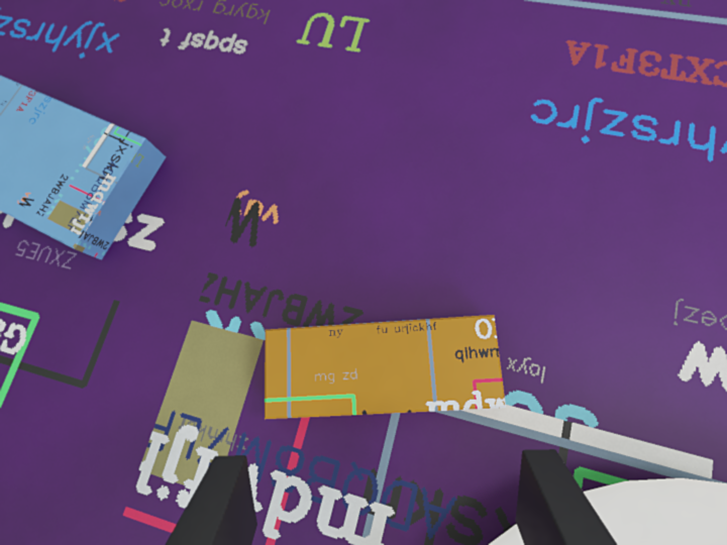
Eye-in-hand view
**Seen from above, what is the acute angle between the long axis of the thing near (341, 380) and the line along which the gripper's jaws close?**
2°

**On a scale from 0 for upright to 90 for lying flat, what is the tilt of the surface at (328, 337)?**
90°

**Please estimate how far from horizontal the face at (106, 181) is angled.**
0°

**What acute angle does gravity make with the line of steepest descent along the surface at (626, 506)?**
63°

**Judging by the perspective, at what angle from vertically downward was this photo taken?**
16°

